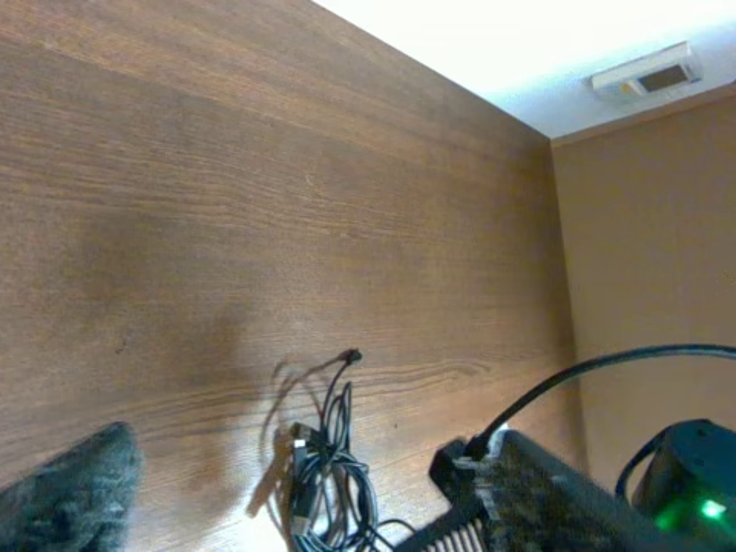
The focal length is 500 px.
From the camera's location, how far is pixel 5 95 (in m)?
0.281

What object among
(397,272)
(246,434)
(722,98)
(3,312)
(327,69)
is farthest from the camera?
(722,98)

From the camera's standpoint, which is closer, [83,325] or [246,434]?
[83,325]

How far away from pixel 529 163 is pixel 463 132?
23.8 cm

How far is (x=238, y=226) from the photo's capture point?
40.7 centimetres

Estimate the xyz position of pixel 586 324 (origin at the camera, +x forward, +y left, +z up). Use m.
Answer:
(0.986, -0.414, -0.092)

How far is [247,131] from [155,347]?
0.202 m

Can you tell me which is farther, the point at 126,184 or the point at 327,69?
the point at 327,69

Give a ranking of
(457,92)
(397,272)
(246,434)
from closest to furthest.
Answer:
(246,434) < (397,272) < (457,92)

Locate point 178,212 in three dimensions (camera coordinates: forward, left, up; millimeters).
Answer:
(364, 143, 48)

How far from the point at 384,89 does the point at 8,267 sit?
1.480 feet

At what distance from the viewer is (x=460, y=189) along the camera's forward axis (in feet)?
2.337

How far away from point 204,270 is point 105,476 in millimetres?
310

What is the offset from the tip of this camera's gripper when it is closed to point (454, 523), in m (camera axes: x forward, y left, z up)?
(0.181, -0.056, -0.102)

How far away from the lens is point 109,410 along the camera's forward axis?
309mm

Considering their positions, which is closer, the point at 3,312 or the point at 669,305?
the point at 3,312

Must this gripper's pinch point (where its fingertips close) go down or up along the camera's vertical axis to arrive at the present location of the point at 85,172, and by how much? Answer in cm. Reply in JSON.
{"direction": "up", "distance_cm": 10.3}

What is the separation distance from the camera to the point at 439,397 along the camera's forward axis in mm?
609

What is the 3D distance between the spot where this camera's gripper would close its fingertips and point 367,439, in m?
0.425

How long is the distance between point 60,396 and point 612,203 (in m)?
0.955

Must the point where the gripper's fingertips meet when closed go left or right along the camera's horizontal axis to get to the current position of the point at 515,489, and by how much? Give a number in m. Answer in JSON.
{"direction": "right", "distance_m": 0.036}

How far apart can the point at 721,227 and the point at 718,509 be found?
0.750 metres

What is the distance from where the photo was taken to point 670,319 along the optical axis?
90.6cm

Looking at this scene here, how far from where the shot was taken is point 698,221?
886 millimetres

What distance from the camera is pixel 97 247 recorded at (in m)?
0.315

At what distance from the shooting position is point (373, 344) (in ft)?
1.722

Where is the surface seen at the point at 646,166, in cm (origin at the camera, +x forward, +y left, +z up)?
(93.5, -49.7, 19.7)
